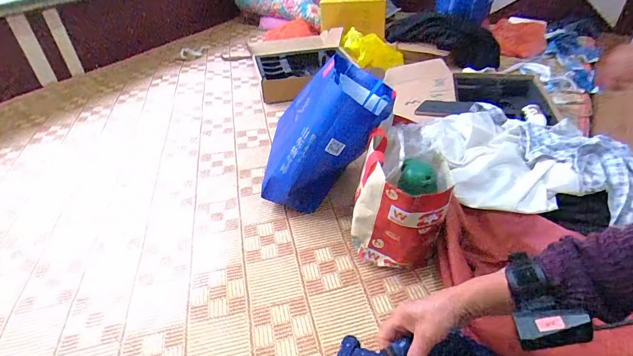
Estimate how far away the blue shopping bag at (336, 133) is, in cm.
86.2
